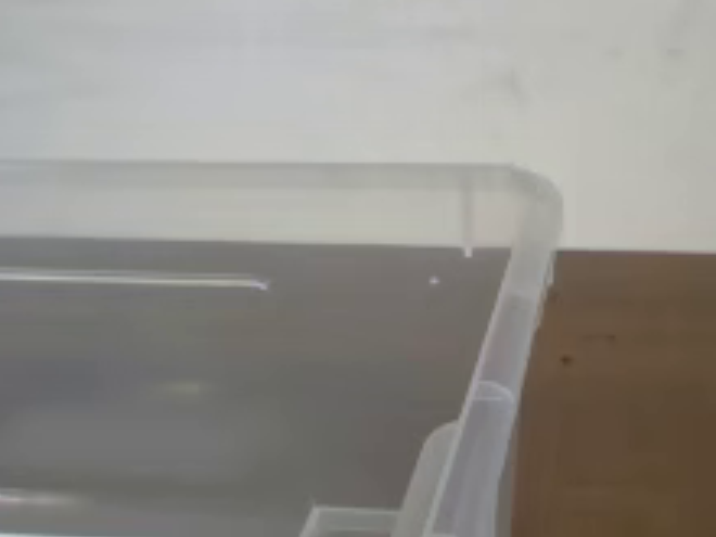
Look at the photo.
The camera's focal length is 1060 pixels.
The camera is separated from the spot at (x=401, y=14) by twenty-three inches.
From the viewpoint of this photo, the spot at (x=164, y=379) is sixteen inches away.
The camera sees the spot at (x=688, y=56) at a depth of twenty-two inches.
